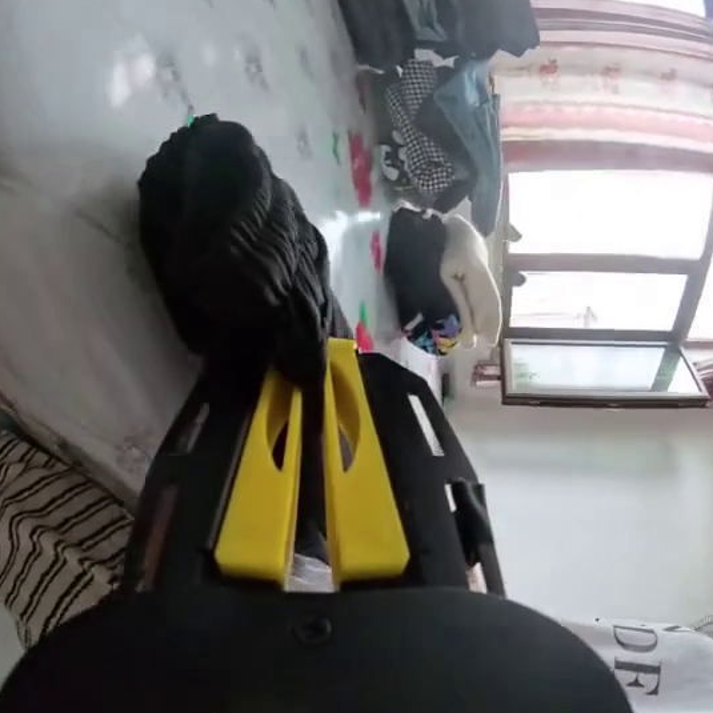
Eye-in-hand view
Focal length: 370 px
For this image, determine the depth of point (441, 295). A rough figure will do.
90 cm.

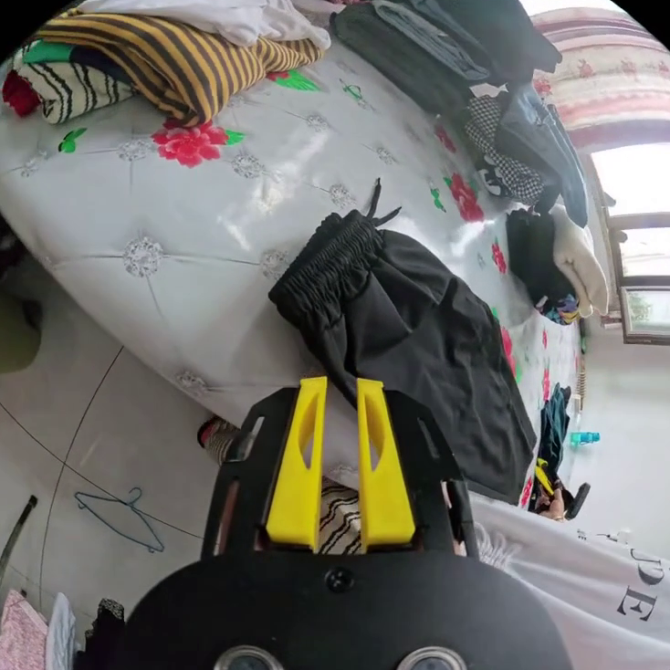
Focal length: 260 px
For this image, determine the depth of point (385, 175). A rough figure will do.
36 cm.

